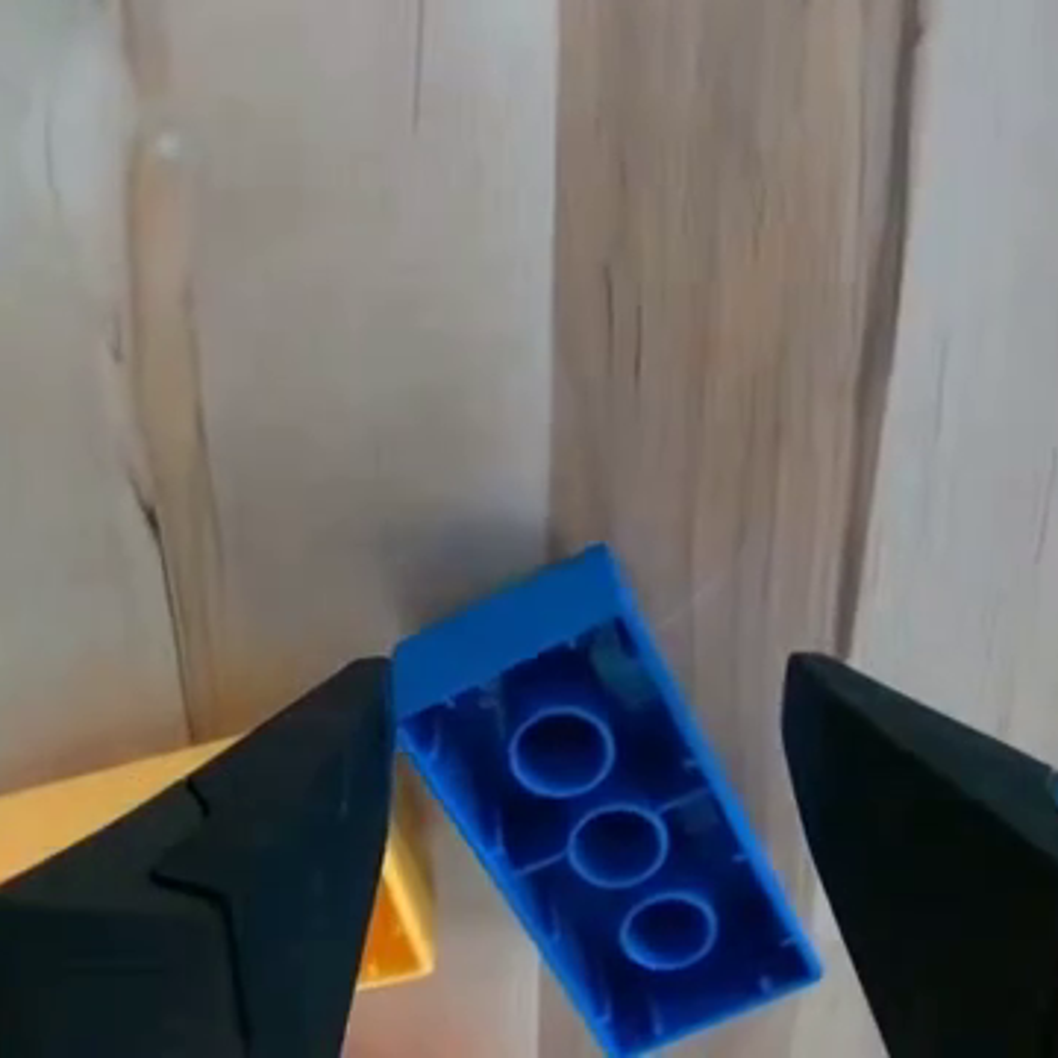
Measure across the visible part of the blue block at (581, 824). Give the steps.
Real size ≈ 3.1 cm
Edge pixels: (489, 872), (711, 758)
Size in the image = √((711 - 489)² + (872 - 758)²) = 250 px
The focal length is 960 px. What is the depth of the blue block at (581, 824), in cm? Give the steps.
Distance from the camera = focal length × real size / size in the image = 960 × 3.1 / 250 = 11.9 cm
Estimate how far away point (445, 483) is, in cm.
12.7
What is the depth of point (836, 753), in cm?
9.1
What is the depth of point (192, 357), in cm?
12.0
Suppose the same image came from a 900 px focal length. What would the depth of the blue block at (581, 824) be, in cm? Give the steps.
Distance from the camera = focal length × real size / size in the image = 900 × 3.1 / 250 = 11.2 cm
